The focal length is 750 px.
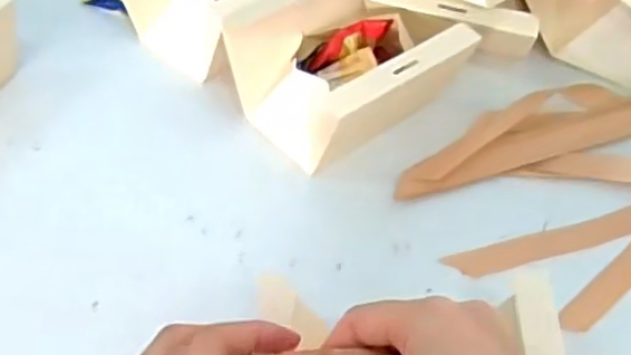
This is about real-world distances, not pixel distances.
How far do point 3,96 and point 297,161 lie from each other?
0.714 feet

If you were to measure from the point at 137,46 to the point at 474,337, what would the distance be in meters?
0.398

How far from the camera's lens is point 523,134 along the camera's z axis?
1.659 ft

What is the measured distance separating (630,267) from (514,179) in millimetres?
95

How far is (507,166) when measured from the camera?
0.502 m

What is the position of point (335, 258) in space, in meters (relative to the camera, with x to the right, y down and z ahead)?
(0.012, 0.049, 0.461)

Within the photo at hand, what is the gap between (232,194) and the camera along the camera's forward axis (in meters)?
0.493

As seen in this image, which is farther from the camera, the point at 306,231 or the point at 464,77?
the point at 464,77

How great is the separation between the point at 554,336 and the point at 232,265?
196 millimetres

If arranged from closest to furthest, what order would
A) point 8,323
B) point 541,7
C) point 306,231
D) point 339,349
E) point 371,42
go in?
1. point 339,349
2. point 8,323
3. point 306,231
4. point 371,42
5. point 541,7

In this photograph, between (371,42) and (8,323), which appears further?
(371,42)

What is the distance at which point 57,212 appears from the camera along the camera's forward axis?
1.566 ft

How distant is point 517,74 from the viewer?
562mm

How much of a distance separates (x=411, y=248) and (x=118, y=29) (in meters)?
0.302

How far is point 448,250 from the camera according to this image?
46.3 cm

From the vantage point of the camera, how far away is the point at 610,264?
457mm

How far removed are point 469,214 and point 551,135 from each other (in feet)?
0.284

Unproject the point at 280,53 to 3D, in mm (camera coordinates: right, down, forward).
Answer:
(-24, -88, 534)

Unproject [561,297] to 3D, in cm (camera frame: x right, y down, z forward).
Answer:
(14.7, 7.2, 44.4)

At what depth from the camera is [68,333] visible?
0.426 m

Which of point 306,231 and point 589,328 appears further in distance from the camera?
point 306,231

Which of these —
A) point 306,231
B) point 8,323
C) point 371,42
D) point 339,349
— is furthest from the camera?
point 371,42

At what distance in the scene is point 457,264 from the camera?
0.456m
